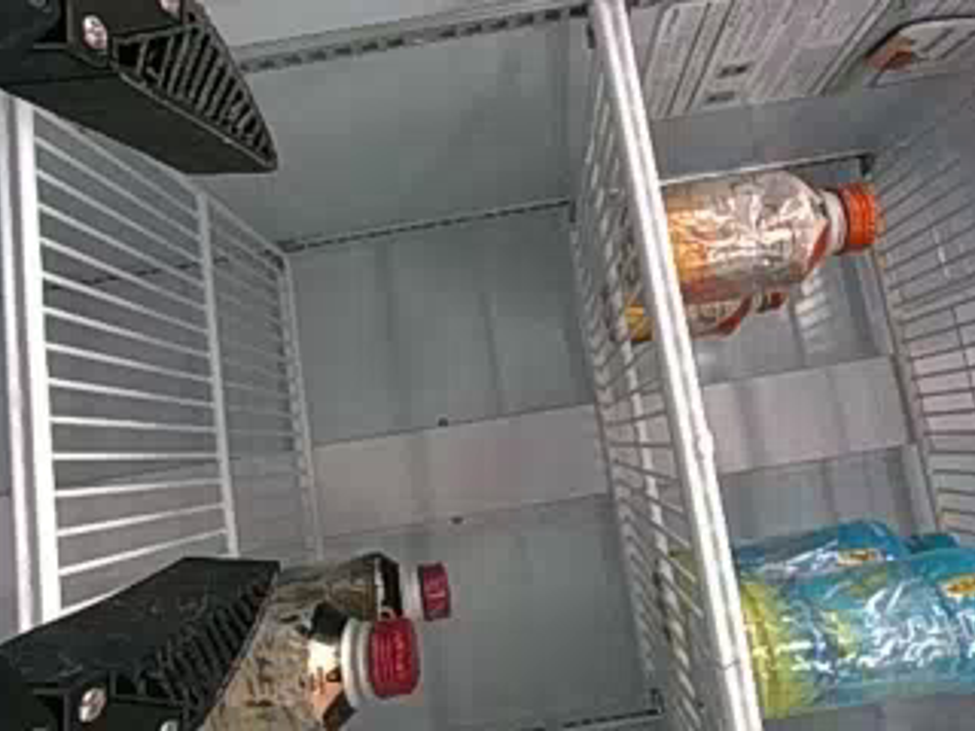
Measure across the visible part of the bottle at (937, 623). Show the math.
Actual span ~ 6.7 cm
Endpoints: (928, 551), (946, 693)
Apparent span = sqrt((946 - 928)**2 + (693 - 551)**2) = 143 px
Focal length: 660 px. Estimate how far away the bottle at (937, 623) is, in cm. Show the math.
Depth = focal length * actual span / apparent span = 660 * 6.7 / 143 = 30.9 cm
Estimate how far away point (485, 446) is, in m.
0.62
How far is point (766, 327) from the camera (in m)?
0.64
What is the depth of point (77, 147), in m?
0.38
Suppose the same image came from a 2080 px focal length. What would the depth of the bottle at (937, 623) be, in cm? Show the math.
Depth = focal length * actual span / apparent span = 2080 * 6.7 / 143 = 97.5 cm
